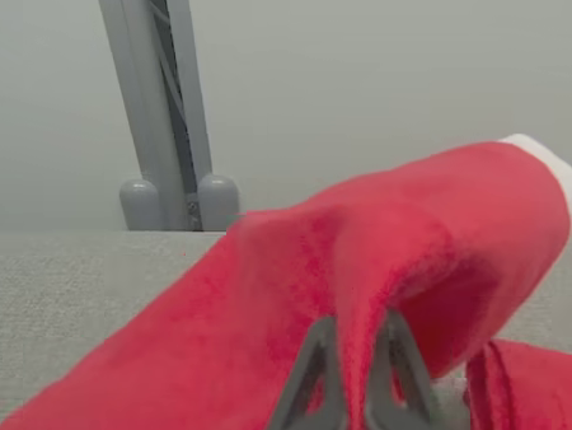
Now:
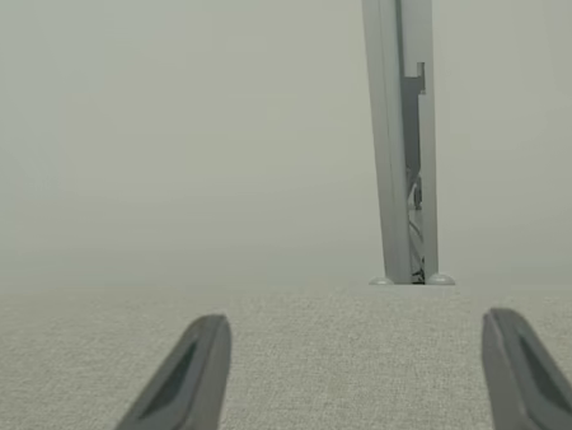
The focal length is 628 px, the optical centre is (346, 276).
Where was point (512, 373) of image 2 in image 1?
moved
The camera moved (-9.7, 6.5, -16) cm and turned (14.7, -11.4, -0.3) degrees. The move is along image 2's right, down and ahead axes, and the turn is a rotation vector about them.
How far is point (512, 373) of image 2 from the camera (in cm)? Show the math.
Same point in image 1: it moved, so can't triangulate
Depth by eye ≈ 9.3 cm
